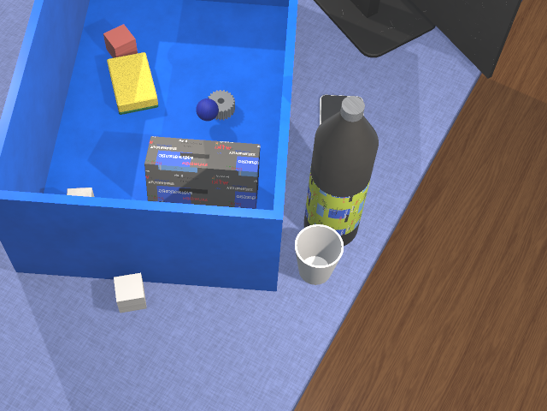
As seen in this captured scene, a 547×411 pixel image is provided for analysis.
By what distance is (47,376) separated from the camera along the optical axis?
1.22m

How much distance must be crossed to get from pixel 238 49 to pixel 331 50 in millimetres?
170

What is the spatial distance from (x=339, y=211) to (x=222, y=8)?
0.55 m

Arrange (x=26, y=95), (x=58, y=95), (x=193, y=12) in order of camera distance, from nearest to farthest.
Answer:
(x=26, y=95)
(x=58, y=95)
(x=193, y=12)

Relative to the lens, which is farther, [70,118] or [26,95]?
[70,118]

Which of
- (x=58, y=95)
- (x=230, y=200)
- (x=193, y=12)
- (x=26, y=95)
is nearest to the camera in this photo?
(x=26, y=95)

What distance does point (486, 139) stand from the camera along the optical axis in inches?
96.26

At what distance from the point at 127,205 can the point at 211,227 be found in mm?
115

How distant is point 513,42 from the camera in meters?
2.64

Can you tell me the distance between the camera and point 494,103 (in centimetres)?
251.3

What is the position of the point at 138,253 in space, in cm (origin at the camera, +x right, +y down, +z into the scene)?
(-19.3, 6.9, 122.1)

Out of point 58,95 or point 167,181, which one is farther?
point 58,95

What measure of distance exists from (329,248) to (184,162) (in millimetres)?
258

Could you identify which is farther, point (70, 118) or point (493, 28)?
point (70, 118)

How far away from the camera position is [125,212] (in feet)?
3.68

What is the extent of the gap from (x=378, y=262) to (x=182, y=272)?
3.442 ft

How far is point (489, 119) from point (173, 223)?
1.57 m

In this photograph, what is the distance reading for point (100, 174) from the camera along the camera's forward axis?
54.86 inches

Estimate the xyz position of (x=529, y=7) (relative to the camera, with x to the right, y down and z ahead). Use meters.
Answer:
(0.819, -0.633, 2.717)

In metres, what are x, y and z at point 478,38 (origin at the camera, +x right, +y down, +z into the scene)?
(0.329, -0.268, 1.365)

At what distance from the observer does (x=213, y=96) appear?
4.771 feet

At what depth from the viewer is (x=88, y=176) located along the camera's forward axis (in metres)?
1.39

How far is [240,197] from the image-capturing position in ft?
4.35
